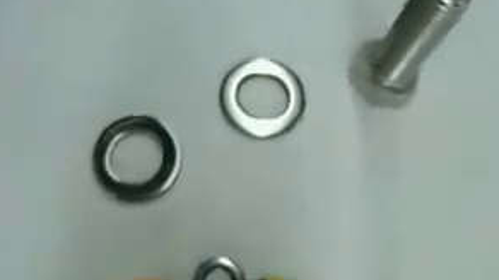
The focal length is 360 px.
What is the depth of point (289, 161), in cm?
14.1
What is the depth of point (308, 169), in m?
0.14
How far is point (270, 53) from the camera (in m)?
0.16
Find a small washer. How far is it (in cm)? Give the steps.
Location: (262, 128)
Opposite edges: (221, 98), (303, 98)
Size in the image = 303 - 221 = 82 px
Real size ≈ 3.5 cm
Depth = focal length × real size / size in the image = 360 × 3.5 / 82 = 15.4 cm
